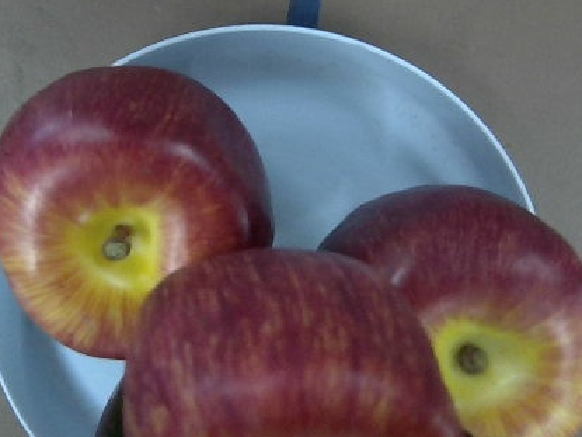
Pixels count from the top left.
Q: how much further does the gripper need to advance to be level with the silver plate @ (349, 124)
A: About 2.2 inches
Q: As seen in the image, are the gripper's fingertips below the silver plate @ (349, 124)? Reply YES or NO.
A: YES
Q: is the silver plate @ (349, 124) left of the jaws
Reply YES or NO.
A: NO
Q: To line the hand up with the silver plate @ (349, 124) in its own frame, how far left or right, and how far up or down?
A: 1.2 inches right, then 2.6 inches up
